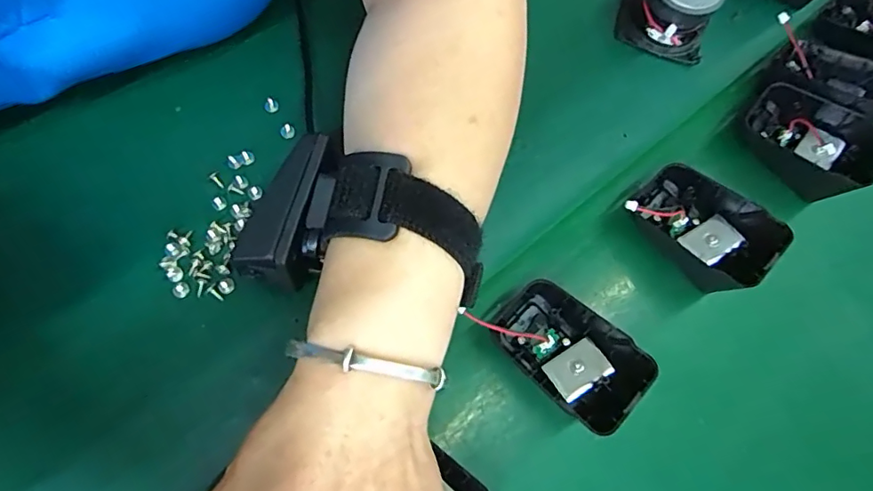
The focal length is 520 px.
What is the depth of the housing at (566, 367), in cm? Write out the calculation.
Edge pixels: (506, 302), (636, 404)
True size: about 7.8 cm
Apparent size = sqrt((636 - 506)^2 + (404 - 302)^2) = 165 px
Distance = focal length * true size / apparent size = 520 * 7.8 / 165 = 24.6 cm
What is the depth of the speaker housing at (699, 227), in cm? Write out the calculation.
Edge pixels: (647, 181), (766, 275)
True size: about 7.9 cm
Apparent size = sqrt((766 - 647)^2 + (275 - 181)^2) = 152 px
Distance = focal length * true size / apparent size = 520 * 7.9 / 152 = 27.0 cm
